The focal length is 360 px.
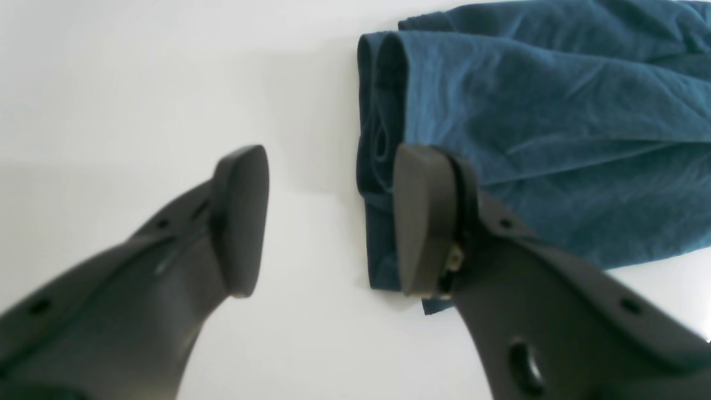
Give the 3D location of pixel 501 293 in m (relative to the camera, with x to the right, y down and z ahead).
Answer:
(0.032, 0.020, 0.079)

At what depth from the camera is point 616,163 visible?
0.217 m

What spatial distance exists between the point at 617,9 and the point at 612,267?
156 millimetres

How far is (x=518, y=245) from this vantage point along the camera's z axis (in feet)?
0.242

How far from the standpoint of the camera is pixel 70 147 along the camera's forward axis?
6.56 inches

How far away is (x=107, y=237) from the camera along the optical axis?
0.175 meters

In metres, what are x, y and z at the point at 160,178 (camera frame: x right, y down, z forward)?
(-0.099, -0.011, 0.176)

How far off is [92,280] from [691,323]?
0.355 meters

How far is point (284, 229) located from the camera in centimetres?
19.1

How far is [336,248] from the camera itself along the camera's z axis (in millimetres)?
198

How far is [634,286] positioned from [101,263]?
29.9cm

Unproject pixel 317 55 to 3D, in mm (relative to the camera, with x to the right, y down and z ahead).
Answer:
(-20, -76, 184)

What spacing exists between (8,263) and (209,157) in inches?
4.39

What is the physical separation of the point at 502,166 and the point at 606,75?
2.69 inches

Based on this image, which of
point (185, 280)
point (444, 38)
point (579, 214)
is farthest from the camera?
point (579, 214)

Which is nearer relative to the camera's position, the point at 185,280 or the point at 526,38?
the point at 185,280

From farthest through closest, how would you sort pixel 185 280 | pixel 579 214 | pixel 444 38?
1. pixel 579 214
2. pixel 444 38
3. pixel 185 280

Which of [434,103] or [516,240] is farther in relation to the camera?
[434,103]

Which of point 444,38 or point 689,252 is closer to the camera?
point 444,38

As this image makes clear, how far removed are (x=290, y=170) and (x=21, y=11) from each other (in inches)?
5.70

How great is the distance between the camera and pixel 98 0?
16.0cm

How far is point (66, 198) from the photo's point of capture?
169 mm

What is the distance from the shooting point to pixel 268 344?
0.647 feet
